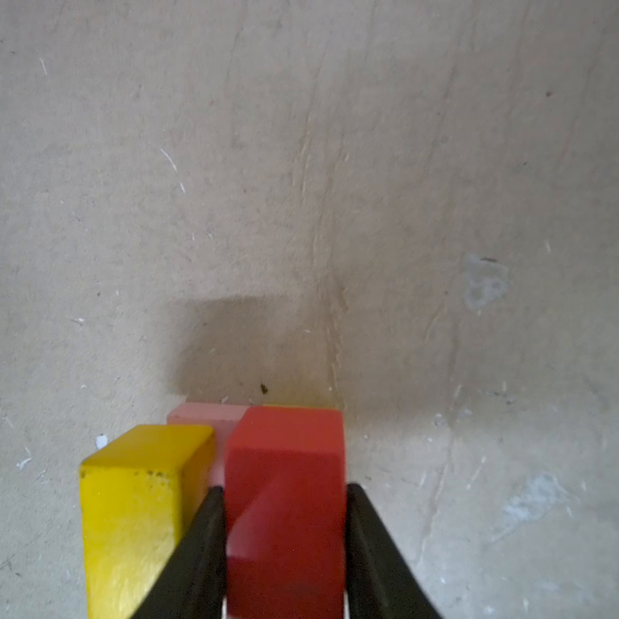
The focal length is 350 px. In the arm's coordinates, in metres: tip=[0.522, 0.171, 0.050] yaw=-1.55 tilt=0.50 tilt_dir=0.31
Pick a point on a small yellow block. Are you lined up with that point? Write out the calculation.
Small yellow block: at (143, 480)
Where the gripper would land: (278, 506)
Offset right in the picture ≈ -0.033 m
Offset up in the picture ≈ 0.010 m
Picture right, in the arm's axes = (cos(yaw), sin(yaw)) = (cos(-1.55), sin(-1.55)) = (0.021, -1.000)
Picture up, in the arm's axes = (-sin(yaw), cos(yaw)) = (1.000, 0.021)
Move = offset right × picture right + offset up × picture up = -0.033 × (0.021, -1.000) + 0.010 × (1.000, 0.021) = (0.009, 0.033) m
Target = tip + move = (0.522, 0.171) + (0.009, 0.033) = (0.531, 0.204) m
Length of the move = √(0.009² + 0.033²) = 0.034 m
Lined up (within 0.02 m)? 0.034 ≥ 0.02, so no
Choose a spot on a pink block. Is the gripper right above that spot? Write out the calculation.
Pink block: at (218, 416)
Where the gripper would land: (278, 506)
Offset right in the picture ≈ -0.024 m
Offset up in the picture ≈ 0.015 m
Picture right, in the arm's axes = (cos(yaw), sin(yaw)) = (cos(-1.55), sin(-1.55)) = (0.021, -1.000)
Picture up, in the arm's axes = (-sin(yaw), cos(yaw)) = (1.000, 0.021)
Move = offset right × picture right + offset up × picture up = -0.024 × (0.021, -1.000) + 0.015 × (1.000, 0.021) = (0.014, 0.024) m
Target = tip + move = (0.522, 0.171) + (0.014, 0.024) = (0.536, 0.195) m
Length of the move = √(0.014² + 0.024²) = 0.028 m
Lined up (within 0.02 m)? 0.028 ≥ 0.02, so no
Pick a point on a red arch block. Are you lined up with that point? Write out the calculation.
Red arch block: at (284, 467)
Where the gripper would land: (278, 506)
Offset right in the picture ≈ 0.003 m
Offset up in the picture ≈ 0.015 m
Picture right, in the arm's axes = (cos(yaw), sin(yaw)) = (cos(-1.55), sin(-1.55)) = (0.021, -1.000)
Picture up, in the arm's axes = (-sin(yaw), cos(yaw)) = (1.000, 0.021)
Move = offset right × picture right + offset up × picture up = 0.003 × (0.021, -1.000) + 0.015 × (1.000, 0.021) = (0.015, -0.003) m
Target = tip + move = (0.522, 0.171) + (0.015, -0.003) = (0.537, 0.168) m
Length of the move = √(0.015² + (-0.003)²) = 0.015 m
Lined up (within 0.02 m)? 0.015 < 0.02, so yes
